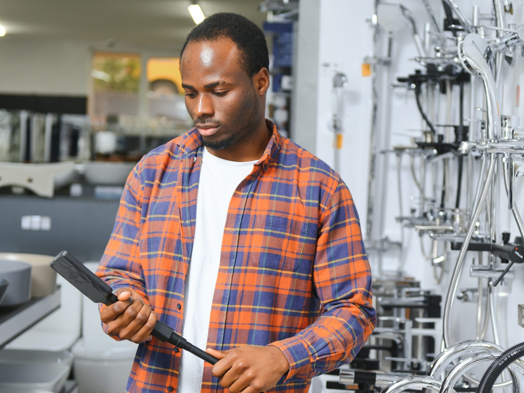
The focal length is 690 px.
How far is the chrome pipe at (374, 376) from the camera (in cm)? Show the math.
Edges: (339, 369), (409, 375)
Actual size: about 14.3 cm
Size in pixels = sqrt((409 - 339)^2 + (375 - 369)^2) = 70 px
Depth = focal length * actual size / size in pixels = 690 * 14.3 / 70 = 141.0 cm
